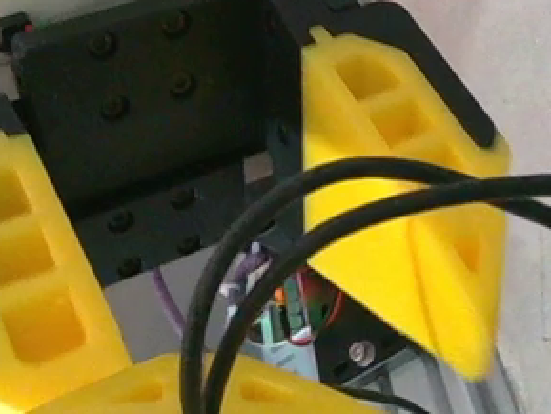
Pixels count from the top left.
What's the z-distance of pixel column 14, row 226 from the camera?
11.6 cm
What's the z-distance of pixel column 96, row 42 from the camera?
14.5 cm
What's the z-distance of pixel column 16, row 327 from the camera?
11.0 cm
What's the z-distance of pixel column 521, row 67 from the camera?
42.8 cm
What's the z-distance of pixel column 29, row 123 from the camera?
15.3 cm
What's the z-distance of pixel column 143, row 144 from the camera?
16.7 cm
